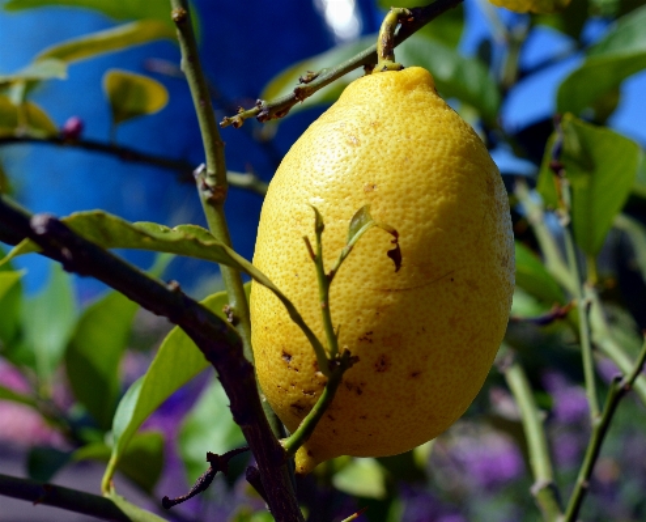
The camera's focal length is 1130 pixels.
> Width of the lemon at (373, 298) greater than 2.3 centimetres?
Yes.
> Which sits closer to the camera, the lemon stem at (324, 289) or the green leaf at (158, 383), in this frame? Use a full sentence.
In this photo, of the lemon stem at (324, 289) and the green leaf at (158, 383), the one closer to the camera is the lemon stem.
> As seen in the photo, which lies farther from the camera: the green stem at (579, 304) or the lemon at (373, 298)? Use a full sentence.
Measured from the camera, the farther of the green stem at (579, 304) and the lemon at (373, 298) is the green stem.
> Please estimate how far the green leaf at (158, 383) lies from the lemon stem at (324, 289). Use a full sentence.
The distance of the green leaf at (158, 383) from the lemon stem at (324, 289) is about 9.4 centimetres.
